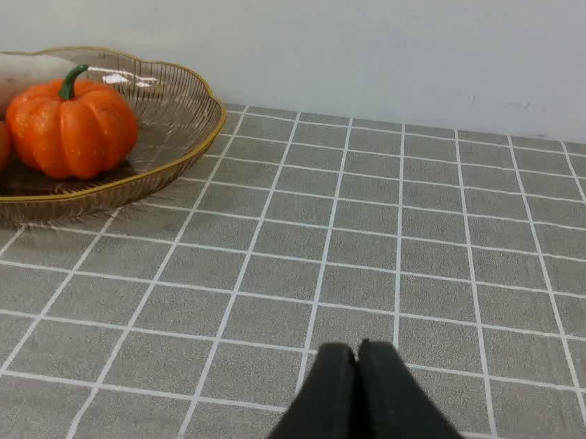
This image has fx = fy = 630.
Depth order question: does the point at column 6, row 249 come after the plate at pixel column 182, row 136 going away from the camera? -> No
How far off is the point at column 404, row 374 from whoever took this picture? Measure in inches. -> 3.9 inches
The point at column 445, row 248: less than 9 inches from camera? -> No
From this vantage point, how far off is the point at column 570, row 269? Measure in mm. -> 420 millimeters
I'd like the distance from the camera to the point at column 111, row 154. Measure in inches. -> 18.5 inches
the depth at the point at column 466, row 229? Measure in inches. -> 17.9 inches
